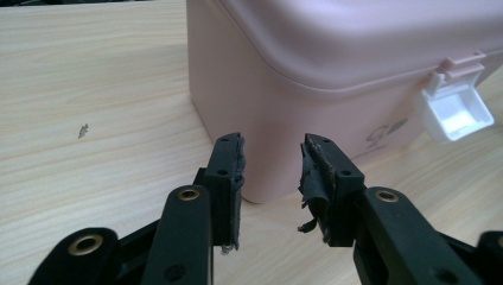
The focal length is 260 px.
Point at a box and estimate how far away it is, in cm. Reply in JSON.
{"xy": [357, 71], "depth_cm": 11.3}
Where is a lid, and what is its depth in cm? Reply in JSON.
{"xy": [339, 44], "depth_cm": 10.2}
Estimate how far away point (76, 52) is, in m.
0.27
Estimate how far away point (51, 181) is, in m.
0.19
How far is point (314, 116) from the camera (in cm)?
12.3
